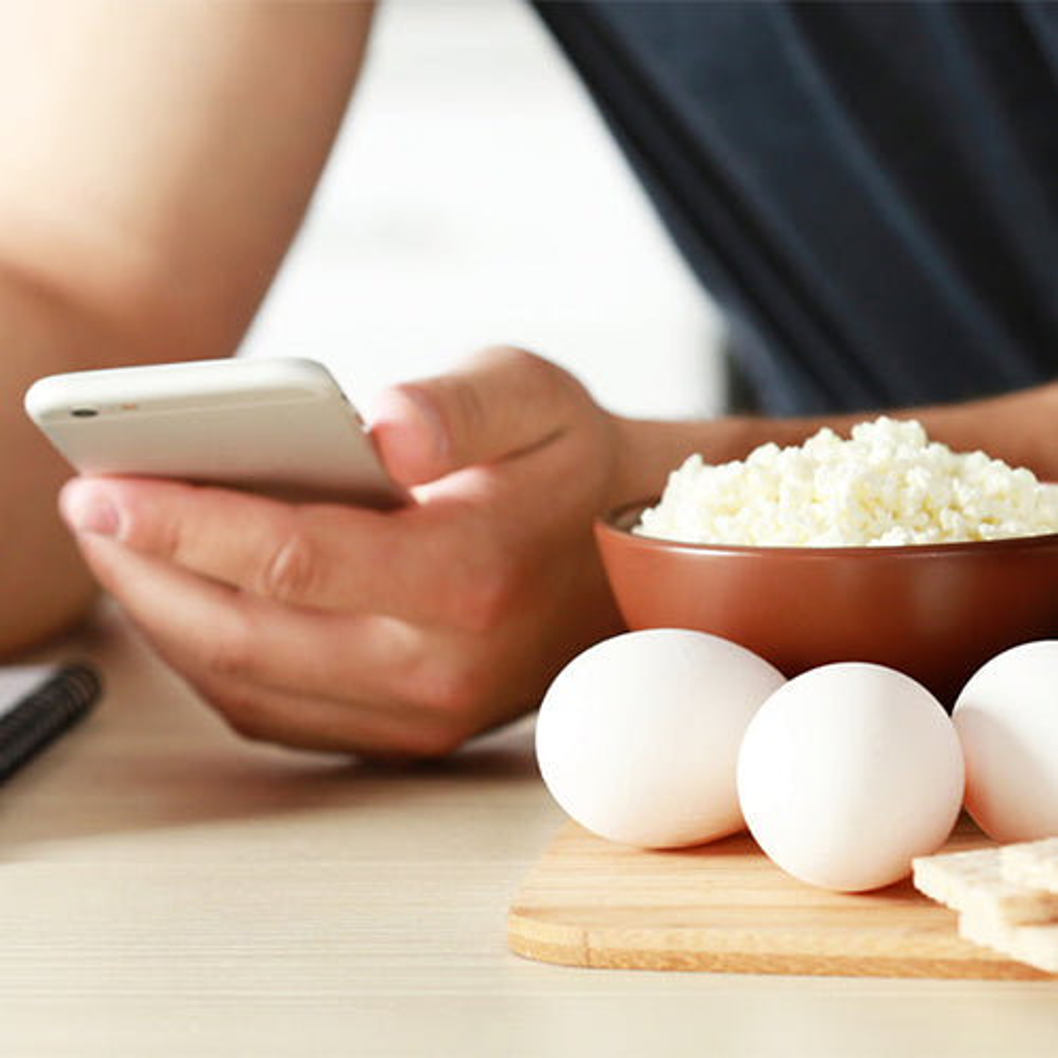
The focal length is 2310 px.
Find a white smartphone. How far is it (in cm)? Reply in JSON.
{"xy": [216, 426], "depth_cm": 51.5}
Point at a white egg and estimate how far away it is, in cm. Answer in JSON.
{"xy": [652, 735], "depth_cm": 45.6}
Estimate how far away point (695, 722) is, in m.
0.459
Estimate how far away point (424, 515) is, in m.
0.566
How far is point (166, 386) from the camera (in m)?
0.494
